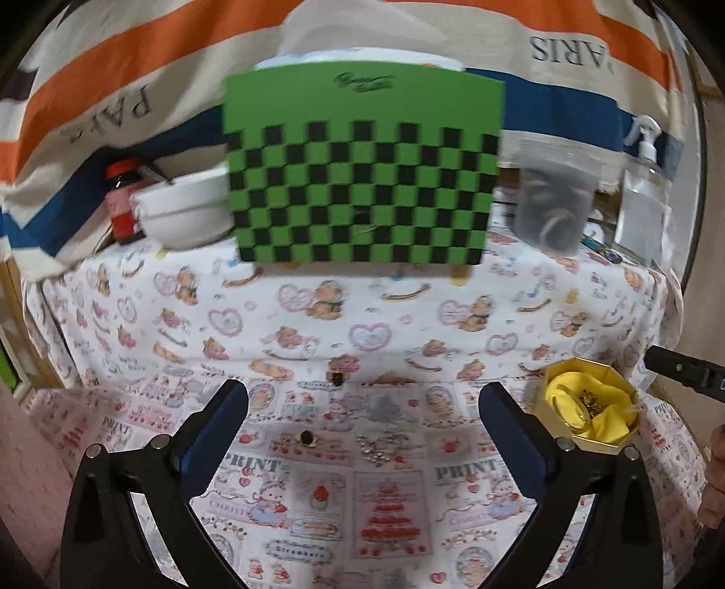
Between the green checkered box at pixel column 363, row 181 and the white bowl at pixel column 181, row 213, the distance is 14.0 cm.
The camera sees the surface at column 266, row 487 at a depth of 16.4 cm.
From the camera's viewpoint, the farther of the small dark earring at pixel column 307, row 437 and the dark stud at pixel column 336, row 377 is the dark stud.
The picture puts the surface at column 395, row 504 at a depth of 16.1 cm.
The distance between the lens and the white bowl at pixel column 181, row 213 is 17.3 cm.
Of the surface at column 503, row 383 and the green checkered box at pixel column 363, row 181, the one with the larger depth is the surface at column 503, row 383.
